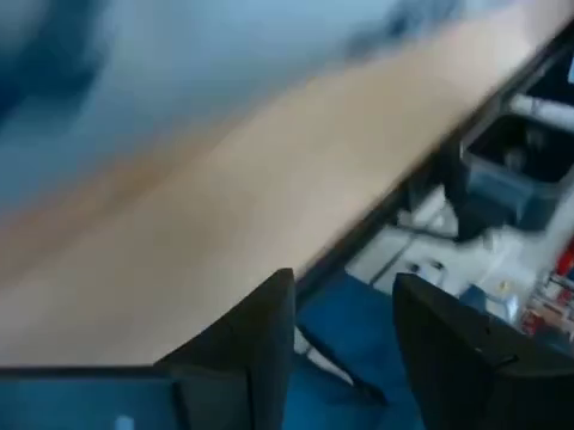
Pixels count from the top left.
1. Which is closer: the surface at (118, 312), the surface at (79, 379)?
The surface at (79, 379) is in front.
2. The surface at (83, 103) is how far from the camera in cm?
9.5 centimeters from the camera.
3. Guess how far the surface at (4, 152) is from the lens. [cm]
Roughly 8.9 centimeters.
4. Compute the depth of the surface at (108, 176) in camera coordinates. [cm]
About 10.7 centimeters from the camera.
